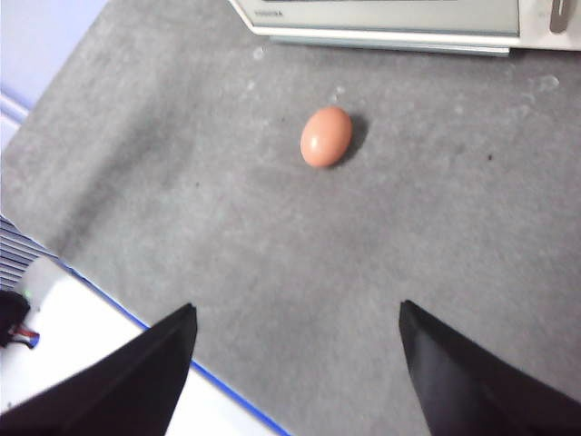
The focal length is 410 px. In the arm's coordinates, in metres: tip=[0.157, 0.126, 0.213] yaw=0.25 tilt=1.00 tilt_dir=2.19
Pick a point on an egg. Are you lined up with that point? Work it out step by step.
Egg: at (326, 135)
Going straight down, the gripper lands at: (440, 394)
Gap right in the picture: about -0.052 m
Gap up in the picture: about 0.207 m
Picture right, in the arm's axes = (cos(yaw), sin(yaw)) = (cos(0.25), sin(0.25)) = (0.969, 0.247)
Picture up, in the arm's axes = (-sin(yaw), cos(yaw)) = (-0.247, 0.969)
Move = gap right * picture right + gap up * picture up = -0.052 * (0.969, 0.247) + 0.207 * (-0.247, 0.969) = (-0.102, 0.188) m
New position = tip + move = (0.157, 0.126) + (-0.102, 0.188) = (0.055, 0.314) m
Distance to move = sqrt((-0.102)^2 + 0.188^2) = 0.214 m
Lined up (within 0.02 m)? 0.214 >= 0.02, so no
